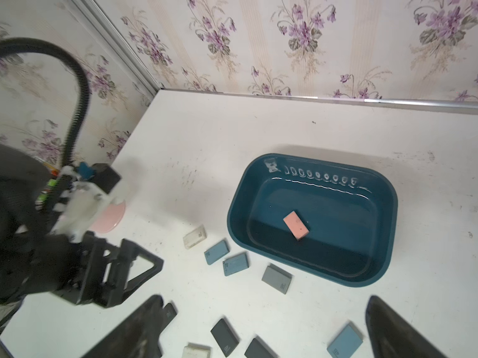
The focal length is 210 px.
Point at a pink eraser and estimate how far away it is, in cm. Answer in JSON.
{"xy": [292, 220], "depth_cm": 37.8}
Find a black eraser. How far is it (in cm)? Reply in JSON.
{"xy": [223, 334], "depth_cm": 33.8}
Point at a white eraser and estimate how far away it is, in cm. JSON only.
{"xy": [196, 356], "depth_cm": 33.7}
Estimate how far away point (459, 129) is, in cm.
37.7
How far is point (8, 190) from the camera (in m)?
0.159
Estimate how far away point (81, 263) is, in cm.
23.3
